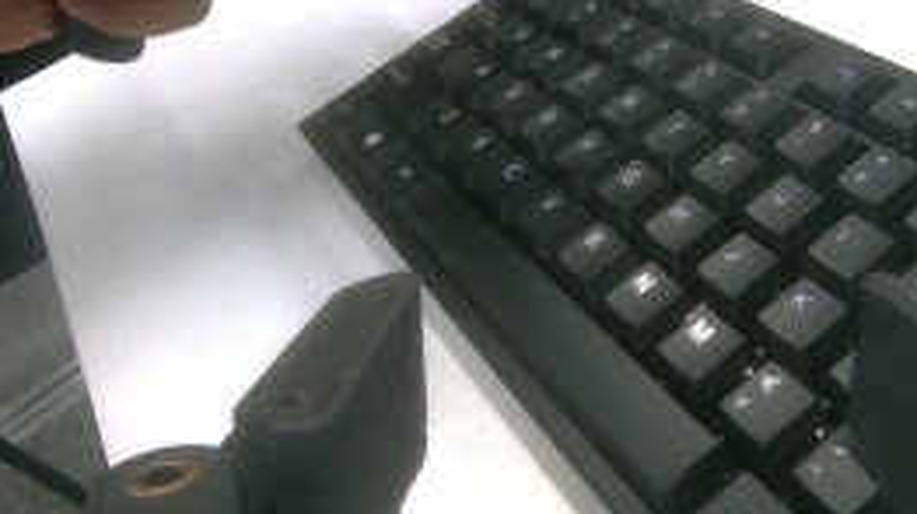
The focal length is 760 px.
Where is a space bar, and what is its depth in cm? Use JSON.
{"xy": [666, 456], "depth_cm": 14.4}
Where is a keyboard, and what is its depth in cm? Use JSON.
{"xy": [638, 162], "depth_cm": 19.4}
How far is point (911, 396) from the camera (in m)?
0.086
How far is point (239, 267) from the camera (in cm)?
24.2
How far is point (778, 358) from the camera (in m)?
0.154
